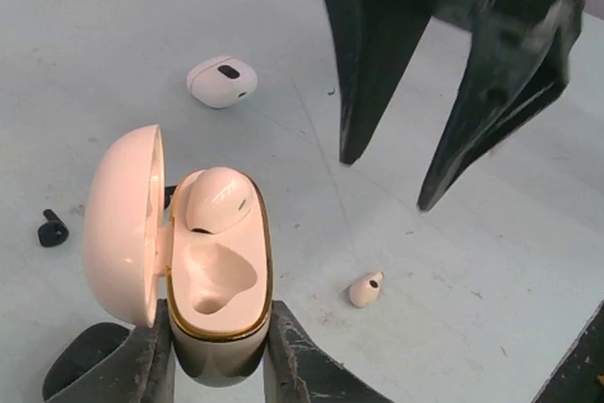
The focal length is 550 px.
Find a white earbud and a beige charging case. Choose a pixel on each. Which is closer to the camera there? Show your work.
White earbud: pixel (223, 80), depth ≈ 42.2 cm
Beige charging case: pixel (215, 283), depth ≈ 11.8 cm
Comparison: 11.8 < 42.2
Closer: beige charging case
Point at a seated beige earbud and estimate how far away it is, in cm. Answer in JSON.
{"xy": [219, 198], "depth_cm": 12.5}
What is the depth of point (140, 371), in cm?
9.5
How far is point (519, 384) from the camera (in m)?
0.297
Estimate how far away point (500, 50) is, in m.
0.168
